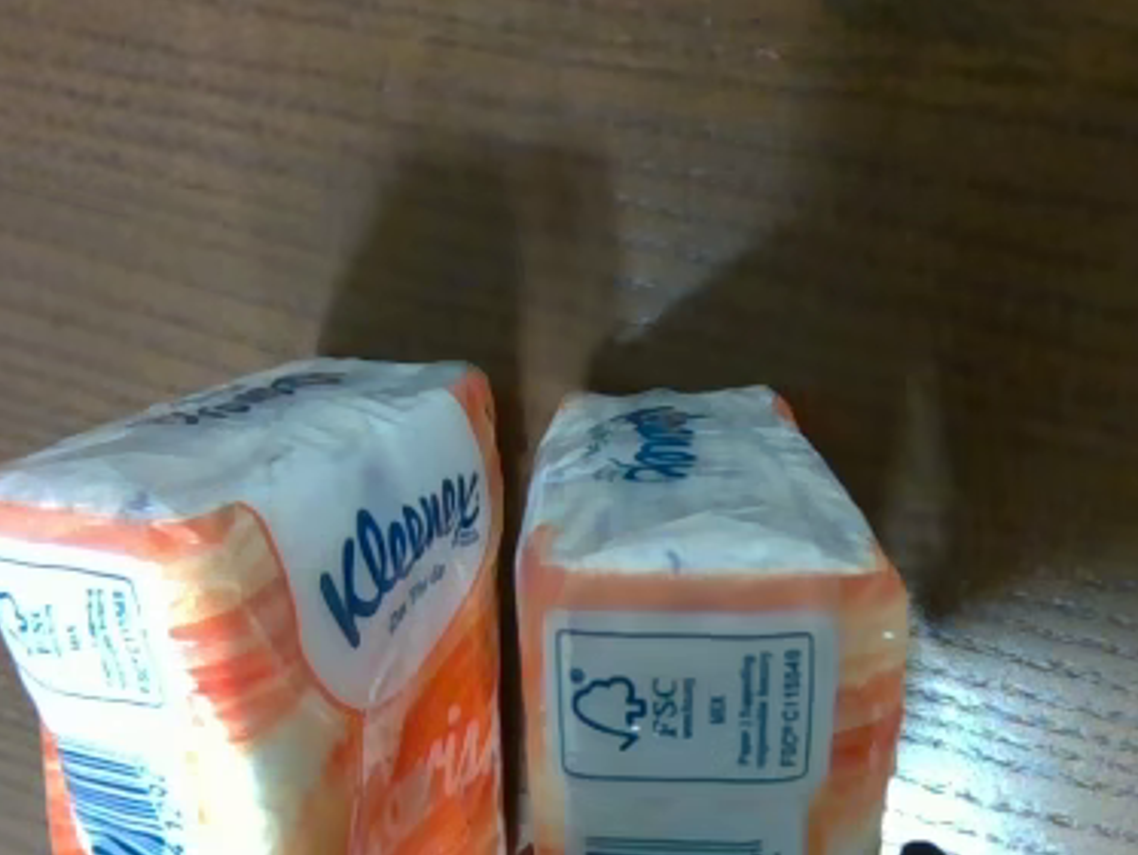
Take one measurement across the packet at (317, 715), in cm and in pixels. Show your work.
Actual span ≈ 4.5 cm
Edges: (47, 783), (497, 671)
Apparent span = √((497 − 47)² + (783 − 671)²) = 464 px
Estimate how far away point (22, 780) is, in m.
0.154
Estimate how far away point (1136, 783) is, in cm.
11.6
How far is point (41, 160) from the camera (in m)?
0.117
